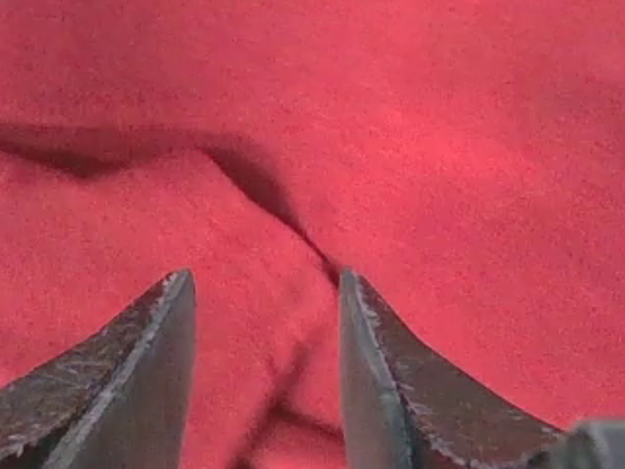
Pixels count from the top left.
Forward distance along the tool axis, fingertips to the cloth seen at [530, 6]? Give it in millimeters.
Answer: Approximately 83 mm.
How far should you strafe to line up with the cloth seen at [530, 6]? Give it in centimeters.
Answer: 6.6 cm to the right or so.
